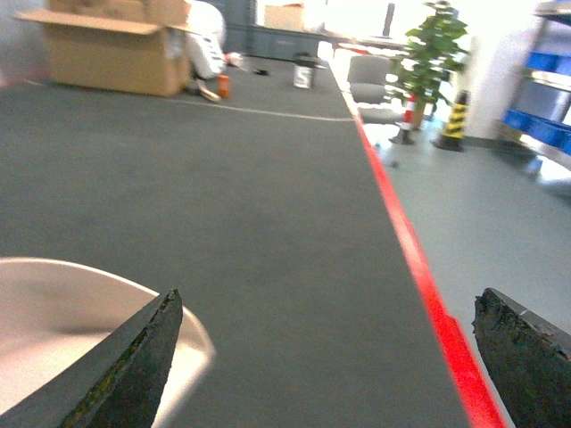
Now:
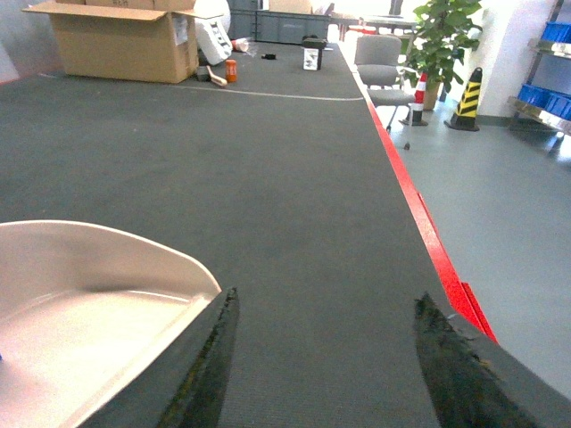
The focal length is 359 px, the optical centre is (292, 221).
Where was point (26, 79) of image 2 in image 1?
[12, 87]
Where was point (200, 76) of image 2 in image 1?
[192, 90]
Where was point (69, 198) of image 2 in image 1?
[50, 216]
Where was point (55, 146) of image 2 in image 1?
[39, 159]
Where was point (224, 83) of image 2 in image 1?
[216, 98]
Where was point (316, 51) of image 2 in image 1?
[308, 69]
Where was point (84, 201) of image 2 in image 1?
[65, 221]
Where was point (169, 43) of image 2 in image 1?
[162, 56]
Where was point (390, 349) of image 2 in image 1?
[378, 390]
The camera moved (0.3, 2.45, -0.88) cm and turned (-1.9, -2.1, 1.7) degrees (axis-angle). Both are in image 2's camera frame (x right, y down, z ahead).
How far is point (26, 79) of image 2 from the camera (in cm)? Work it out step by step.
Match in image 1: (12, 87)
Lens distortion: small
Corrected for the turn = (12, 87) rotated by (1.9, 2.1, -1.7) degrees = (25, 85)
Shift in y = 85 - 79 = 6 px, too small to triangulate
Depth ≈ 132.6 cm
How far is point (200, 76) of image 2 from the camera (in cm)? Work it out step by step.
Match in image 1: (192, 90)
Lens distortion: small
Corrected for the turn = (192, 90) rotated by (1.9, 2.1, -1.7) degrees = (201, 81)
Shift in y = 81 - 76 = 5 px, too small to triangulate
Depth ≈ 146.4 cm
